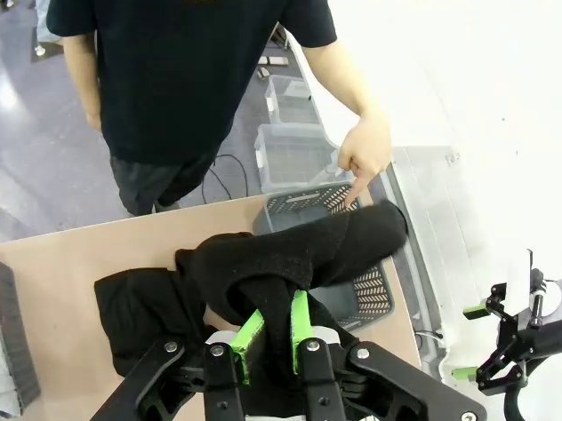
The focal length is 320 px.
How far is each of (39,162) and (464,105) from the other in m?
2.297

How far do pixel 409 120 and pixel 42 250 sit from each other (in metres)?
1.160

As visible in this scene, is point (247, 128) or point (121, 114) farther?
point (247, 128)

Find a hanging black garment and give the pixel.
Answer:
(308, 250)

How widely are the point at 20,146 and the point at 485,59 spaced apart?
2.513m

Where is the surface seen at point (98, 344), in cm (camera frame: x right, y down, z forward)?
(-36.0, 26.3, 52.3)

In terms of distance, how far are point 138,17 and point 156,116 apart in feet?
0.794

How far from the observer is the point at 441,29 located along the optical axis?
1.474 m

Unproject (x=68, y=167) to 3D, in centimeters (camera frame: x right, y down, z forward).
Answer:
(-110.0, -22.5, 140.5)

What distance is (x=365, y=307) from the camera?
28.33 inches

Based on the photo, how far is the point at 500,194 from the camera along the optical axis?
4.526 ft

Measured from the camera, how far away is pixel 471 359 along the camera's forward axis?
5.190 feet

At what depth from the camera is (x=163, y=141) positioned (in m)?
0.683

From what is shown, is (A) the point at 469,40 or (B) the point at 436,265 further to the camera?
(B) the point at 436,265

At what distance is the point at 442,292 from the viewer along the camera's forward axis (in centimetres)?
182.0

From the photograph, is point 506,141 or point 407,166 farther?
point 407,166

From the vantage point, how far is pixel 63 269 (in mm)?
540

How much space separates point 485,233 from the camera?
4.892 feet
